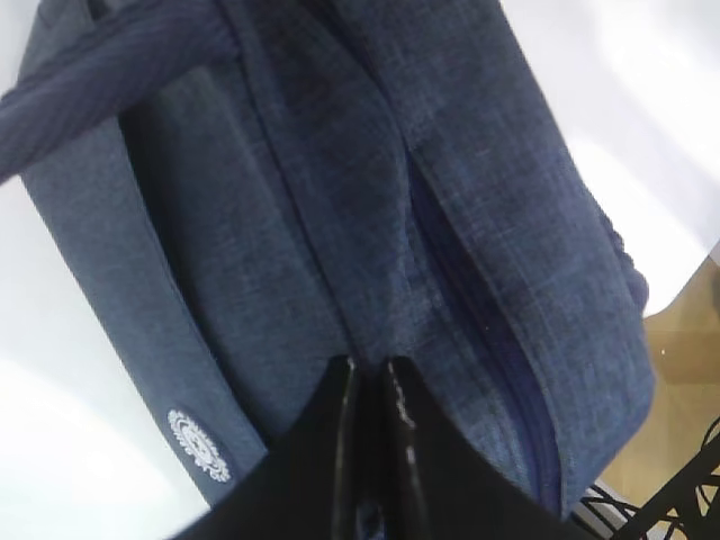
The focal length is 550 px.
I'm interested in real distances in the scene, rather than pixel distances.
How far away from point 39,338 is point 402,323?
0.22m

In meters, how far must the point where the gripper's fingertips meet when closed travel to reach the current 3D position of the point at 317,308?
0.02

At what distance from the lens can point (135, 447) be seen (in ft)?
0.94

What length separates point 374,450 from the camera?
0.11m

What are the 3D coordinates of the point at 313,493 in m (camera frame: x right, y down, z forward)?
(-0.006, 0.031, 0.071)

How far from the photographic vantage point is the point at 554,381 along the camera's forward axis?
5.55 inches

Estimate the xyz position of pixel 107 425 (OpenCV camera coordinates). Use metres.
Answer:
(-0.127, 0.087, 0.280)

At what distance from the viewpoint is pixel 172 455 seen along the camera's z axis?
291 millimetres

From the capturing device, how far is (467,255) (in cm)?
13.3

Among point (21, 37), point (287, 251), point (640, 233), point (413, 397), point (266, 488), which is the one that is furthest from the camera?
point (640, 233)

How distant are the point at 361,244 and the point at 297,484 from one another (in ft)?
0.20

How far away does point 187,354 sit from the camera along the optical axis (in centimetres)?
16.0

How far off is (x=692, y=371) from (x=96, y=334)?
1.57 meters

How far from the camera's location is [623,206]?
0.40 m

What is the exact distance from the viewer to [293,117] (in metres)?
0.12

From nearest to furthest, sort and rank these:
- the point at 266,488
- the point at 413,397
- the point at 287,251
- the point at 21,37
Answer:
the point at 266,488, the point at 413,397, the point at 287,251, the point at 21,37

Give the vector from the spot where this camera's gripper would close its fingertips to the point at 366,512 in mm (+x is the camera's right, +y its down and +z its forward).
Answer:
(-1, 19, -12)

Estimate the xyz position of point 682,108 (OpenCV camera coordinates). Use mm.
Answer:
(242, -107, 419)

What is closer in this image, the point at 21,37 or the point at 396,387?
the point at 396,387

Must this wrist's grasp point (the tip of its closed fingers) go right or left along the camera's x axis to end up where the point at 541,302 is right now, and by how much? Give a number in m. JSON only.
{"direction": "right", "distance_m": 0.043}

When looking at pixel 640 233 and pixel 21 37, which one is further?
pixel 640 233

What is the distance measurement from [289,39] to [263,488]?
9.4 cm

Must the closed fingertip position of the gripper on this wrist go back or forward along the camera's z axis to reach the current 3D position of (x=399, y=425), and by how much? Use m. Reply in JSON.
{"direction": "back", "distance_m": 0.029}

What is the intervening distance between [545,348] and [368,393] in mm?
52

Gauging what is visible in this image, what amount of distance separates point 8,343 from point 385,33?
0.789 ft

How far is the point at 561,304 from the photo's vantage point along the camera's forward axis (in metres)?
0.14
